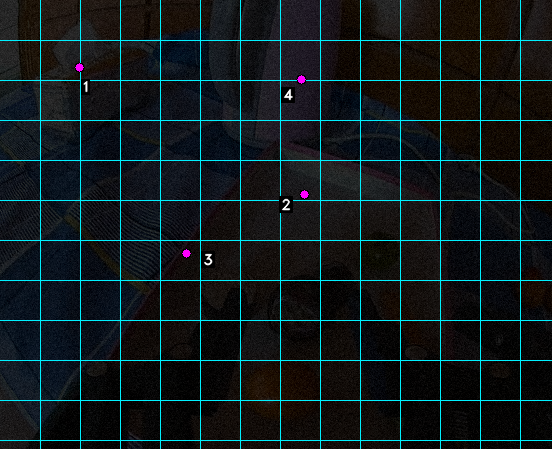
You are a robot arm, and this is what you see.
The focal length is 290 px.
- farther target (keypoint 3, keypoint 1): Keypoint 1
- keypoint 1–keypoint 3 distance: 32.9cm
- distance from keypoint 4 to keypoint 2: 13.2cm
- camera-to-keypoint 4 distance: 30.0cm
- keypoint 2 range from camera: 29.6cm
